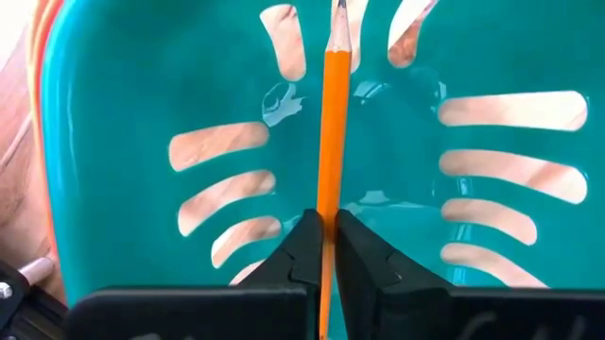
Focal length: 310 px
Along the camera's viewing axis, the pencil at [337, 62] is 8.9 centimeters out.
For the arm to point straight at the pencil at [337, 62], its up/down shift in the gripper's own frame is 5.5 centimeters up.
